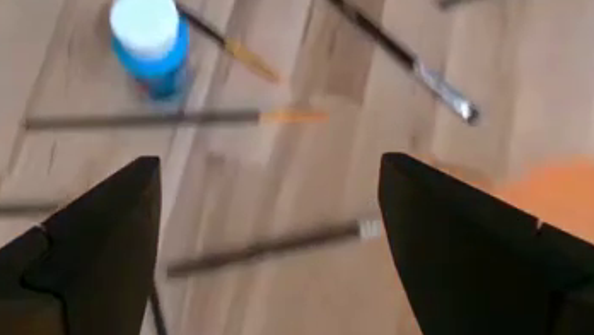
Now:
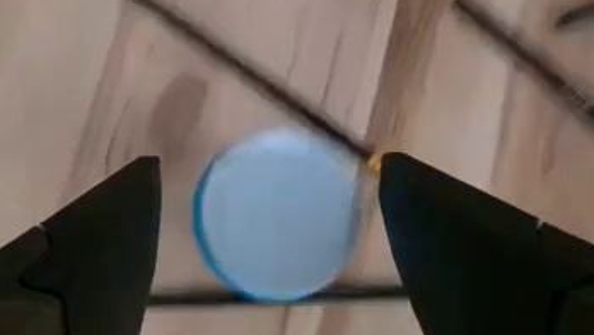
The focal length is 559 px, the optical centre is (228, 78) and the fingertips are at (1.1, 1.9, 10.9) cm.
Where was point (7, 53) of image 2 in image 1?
out of view
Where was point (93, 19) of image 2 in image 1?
out of view
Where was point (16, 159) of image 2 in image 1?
[13, 45]
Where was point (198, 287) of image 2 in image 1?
[121, 116]
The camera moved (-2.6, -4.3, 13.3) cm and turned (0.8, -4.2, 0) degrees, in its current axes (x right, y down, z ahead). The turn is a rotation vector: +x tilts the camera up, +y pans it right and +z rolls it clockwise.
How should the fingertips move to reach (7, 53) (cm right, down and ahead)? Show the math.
In image 1: out of view, so can't triangulate
Depth: about 20.0 cm
Right of the camera = (x - centre x) * depth / focal length = (7 - 228) * 20.0 / 559 = -7.9 cm
Down from the camera = (y - centre y) * depth / focal length = (53 - 78) * 20.0 / 559 = -0.9 cm
From the fingertips = (right, down, depth) - fingertips = (-7.9, -0.9, 20.0) - (1.1, 1.9, 10.9) = (-9.0, -2.8, 9.1) cm
Would the fingertips close on that exact spot? no
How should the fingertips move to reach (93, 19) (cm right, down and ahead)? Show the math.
In image 1: out of view, so can't triangulate
Depth: about 20.4 cm
Right of the camera = (x - centre x) * depth / focal length = (93 - 228) * 20.4 / 559 = -4.9 cm
Down from the camera = (y - centre y) * depth / focal length = (19 - 78) * 20.4 / 559 = -2.2 cm
From the fingertips = (right, down, depth) - fingertips = (-4.9, -2.2, 20.4) - (1.1, 1.9, 10.9) = (-6.0, -4.1, 9.5) cm
Would the fingertips close on that exact spot? no
